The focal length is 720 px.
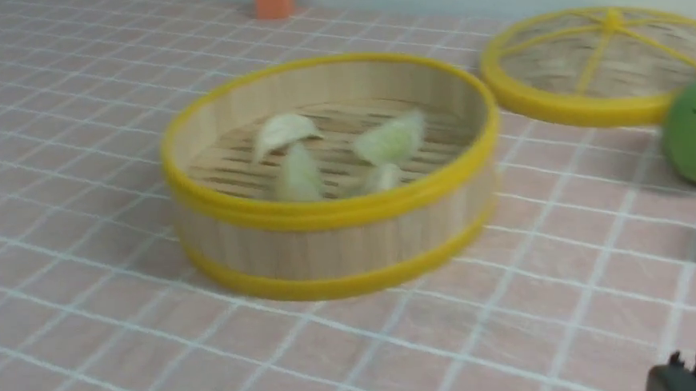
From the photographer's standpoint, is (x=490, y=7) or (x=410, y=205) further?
(x=490, y=7)

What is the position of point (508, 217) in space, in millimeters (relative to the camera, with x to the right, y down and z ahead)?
(106, 14, 476)

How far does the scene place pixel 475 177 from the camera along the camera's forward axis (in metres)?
0.433

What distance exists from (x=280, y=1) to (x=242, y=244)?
49.8cm

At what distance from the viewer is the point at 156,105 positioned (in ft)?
2.298

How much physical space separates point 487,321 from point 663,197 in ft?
0.552

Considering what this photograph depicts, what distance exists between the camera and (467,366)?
36.8cm

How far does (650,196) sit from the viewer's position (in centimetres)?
47.5

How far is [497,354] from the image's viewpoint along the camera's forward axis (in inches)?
14.64

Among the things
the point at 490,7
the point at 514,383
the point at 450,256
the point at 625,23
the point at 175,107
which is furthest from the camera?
the point at 490,7

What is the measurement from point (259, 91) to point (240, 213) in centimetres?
17.7

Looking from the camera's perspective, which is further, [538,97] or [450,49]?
[450,49]

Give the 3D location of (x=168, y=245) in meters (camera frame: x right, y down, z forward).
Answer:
(-0.120, 0.034, 0.497)

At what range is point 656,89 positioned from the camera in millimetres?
559

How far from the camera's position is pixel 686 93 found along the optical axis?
1.502 ft

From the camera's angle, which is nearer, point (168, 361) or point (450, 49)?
point (168, 361)

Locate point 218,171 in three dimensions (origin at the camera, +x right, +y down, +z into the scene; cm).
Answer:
(-9.0, -1.6, 51.8)

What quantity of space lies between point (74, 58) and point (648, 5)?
606 mm

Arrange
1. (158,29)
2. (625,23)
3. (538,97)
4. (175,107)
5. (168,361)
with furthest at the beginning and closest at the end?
(158,29) → (175,107) → (625,23) → (538,97) → (168,361)

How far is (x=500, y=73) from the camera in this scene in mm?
622

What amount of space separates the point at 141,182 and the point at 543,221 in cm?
30.9

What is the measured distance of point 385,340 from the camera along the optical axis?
0.392 meters

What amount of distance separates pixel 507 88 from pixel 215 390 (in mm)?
357
